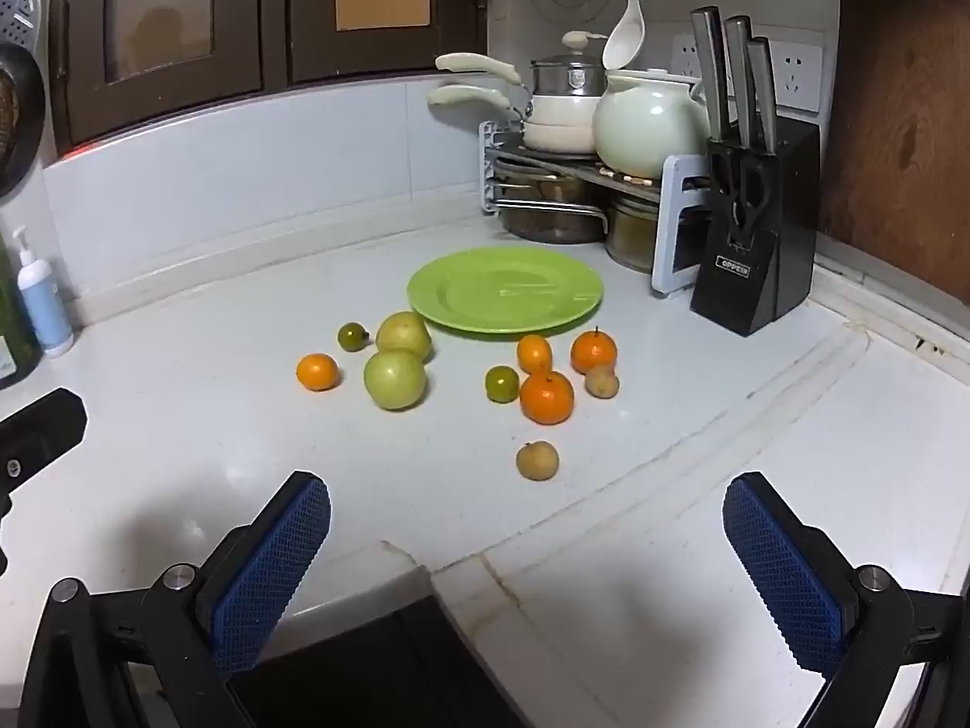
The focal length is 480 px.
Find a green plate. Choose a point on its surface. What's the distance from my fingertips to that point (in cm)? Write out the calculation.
Where the fingertips would meet: pixel (530, 463), depth ≈ 12.9 cm
Green plate: pixel (491, 290), depth ≈ 56.8 cm
Forward = object depth - fingertip depth = 56.8 - 12.9 = 43.9 cm
Right of the fingertips ≈ -4.3 cm
Down from the fingertips ≈ -8.6 cm
Straight-line distance = √(forward² + right² + down²) = √(43.9² + (-4.3)² + (-8.6)²) = 44.9 cm
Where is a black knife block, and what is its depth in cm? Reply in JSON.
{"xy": [746, 286], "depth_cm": 47.0}
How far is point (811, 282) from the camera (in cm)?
56.4
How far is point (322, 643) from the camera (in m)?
0.229
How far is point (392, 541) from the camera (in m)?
0.272
